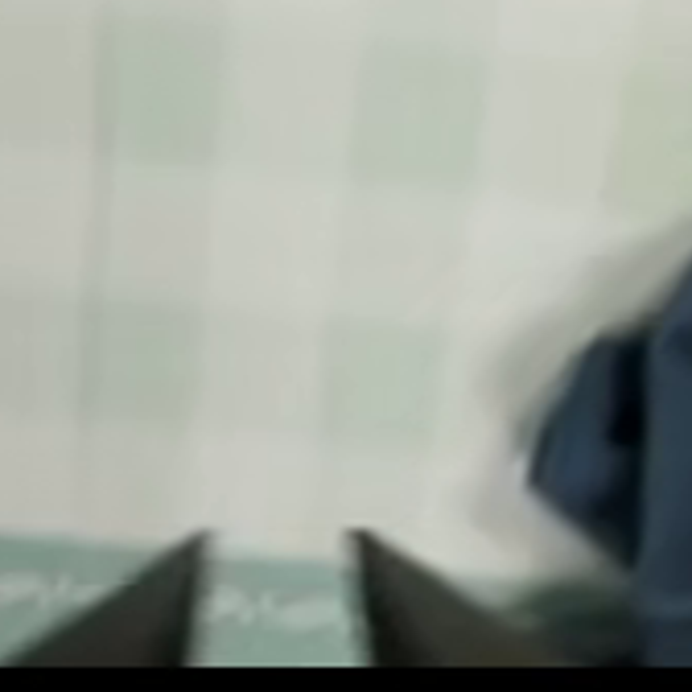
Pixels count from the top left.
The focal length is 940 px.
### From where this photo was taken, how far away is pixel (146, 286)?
12.1 inches

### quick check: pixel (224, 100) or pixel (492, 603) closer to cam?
Pixel (224, 100)

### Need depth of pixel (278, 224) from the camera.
12.1 inches

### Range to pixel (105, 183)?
11.7 inches

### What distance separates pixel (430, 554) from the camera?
13.4 inches

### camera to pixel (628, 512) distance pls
13.1 inches

